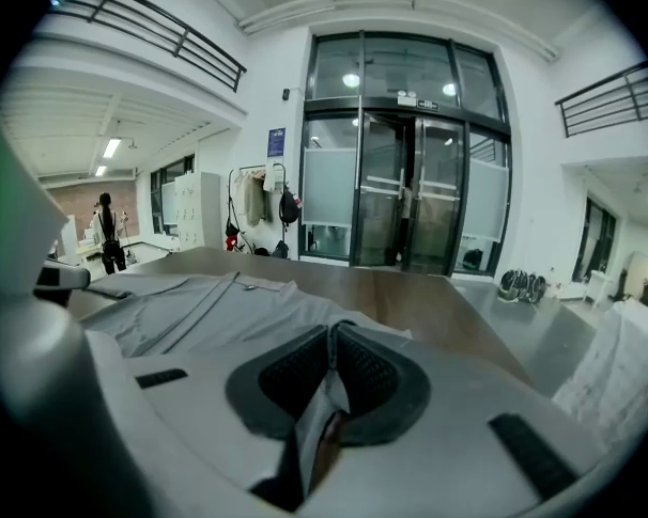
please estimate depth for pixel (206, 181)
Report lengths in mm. I'd say 2272 mm.
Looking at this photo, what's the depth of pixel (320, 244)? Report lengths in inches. It's roughly 111.2 in from the lens.
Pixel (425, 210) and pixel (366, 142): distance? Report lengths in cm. 135.7 cm
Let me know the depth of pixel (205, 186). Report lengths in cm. It's 228.9 cm away.
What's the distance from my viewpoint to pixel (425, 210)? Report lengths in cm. I'd say 208.0 cm.
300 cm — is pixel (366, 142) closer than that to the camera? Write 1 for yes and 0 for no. 1
